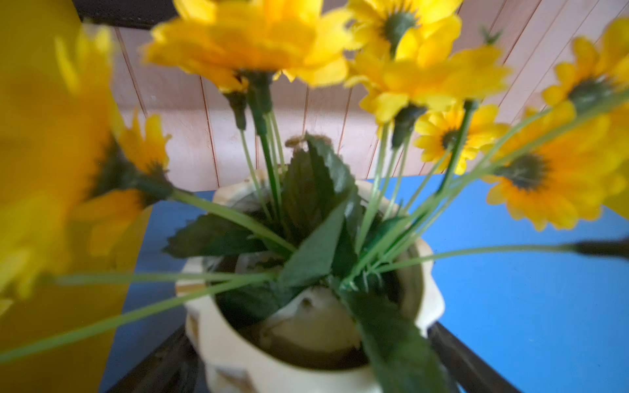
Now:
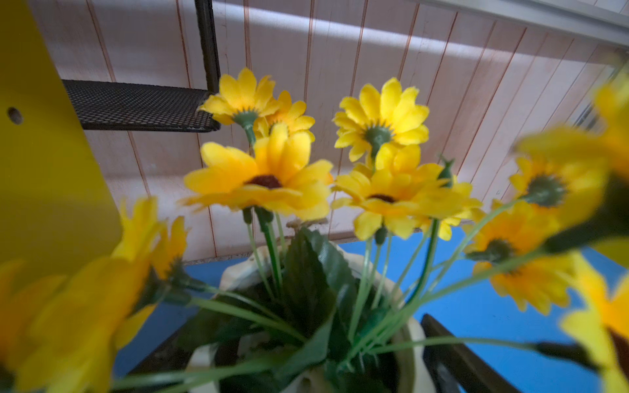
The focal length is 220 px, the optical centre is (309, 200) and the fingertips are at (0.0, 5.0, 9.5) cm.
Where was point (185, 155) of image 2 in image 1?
[185, 86]
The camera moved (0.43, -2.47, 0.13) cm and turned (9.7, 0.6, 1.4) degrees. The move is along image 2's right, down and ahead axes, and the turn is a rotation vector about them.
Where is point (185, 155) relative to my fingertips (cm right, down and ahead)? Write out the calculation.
In image 1: (185, 86)
Lens distortion: small, but non-square pixels can throw off triangulation
Depth ≈ 28.4 cm
Right of the camera ≈ -16.0 cm
Down from the camera ≈ -5.5 cm
Offset = (right, down, depth) - fingertips = (-16.0, -5.5, 28.4) - (0.0, 5.0, 9.5) = (-16.0, -10.5, 18.9) cm
If I closed now, would that point be between the fingertips? no
